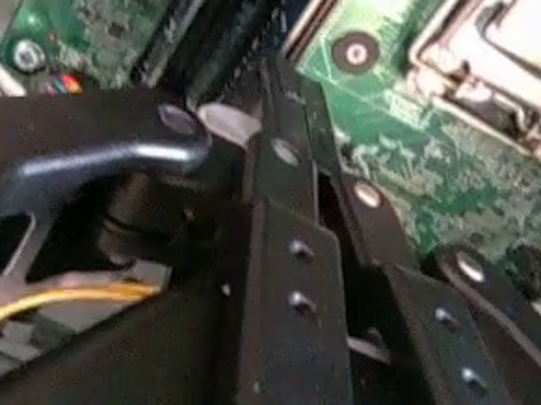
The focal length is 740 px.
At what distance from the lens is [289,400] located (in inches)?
2.86

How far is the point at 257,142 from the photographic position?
12.2 centimetres

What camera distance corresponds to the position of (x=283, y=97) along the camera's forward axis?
0.481 feet

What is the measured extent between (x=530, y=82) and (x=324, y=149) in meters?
0.08

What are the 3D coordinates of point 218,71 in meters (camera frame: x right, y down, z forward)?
(-0.013, -0.033, 0.185)

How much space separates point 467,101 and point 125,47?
91mm

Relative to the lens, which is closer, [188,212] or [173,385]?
[173,385]

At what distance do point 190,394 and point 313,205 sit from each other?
44mm

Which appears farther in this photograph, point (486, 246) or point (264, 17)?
point (486, 246)

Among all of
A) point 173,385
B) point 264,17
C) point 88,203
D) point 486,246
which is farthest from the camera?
point 486,246

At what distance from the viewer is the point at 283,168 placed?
0.389ft

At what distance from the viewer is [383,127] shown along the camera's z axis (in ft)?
0.67

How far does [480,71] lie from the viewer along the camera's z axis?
0.19 meters

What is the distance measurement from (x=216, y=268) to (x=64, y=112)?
31 millimetres

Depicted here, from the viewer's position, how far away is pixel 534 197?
0.711ft

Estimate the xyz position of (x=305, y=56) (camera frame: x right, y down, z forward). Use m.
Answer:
(0.009, -0.037, 0.187)

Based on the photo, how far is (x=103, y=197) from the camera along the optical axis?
0.11 metres

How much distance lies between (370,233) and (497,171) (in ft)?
0.34

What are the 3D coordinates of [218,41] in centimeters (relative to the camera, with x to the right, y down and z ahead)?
(-1.3, -4.0, 18.1)

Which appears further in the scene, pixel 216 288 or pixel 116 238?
pixel 116 238

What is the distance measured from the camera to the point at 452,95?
196mm

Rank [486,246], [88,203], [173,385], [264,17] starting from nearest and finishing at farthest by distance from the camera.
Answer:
[173,385] → [88,203] → [264,17] → [486,246]
